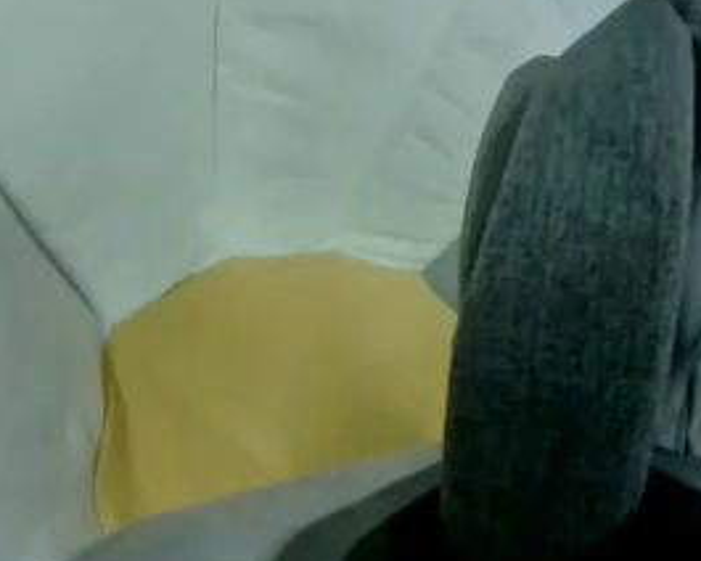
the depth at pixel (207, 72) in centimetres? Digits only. 32.3
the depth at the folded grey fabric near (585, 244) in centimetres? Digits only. 6.0
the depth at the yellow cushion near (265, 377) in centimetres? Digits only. 32.7
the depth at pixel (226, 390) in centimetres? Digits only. 31.1
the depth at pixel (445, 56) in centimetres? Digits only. 36.3
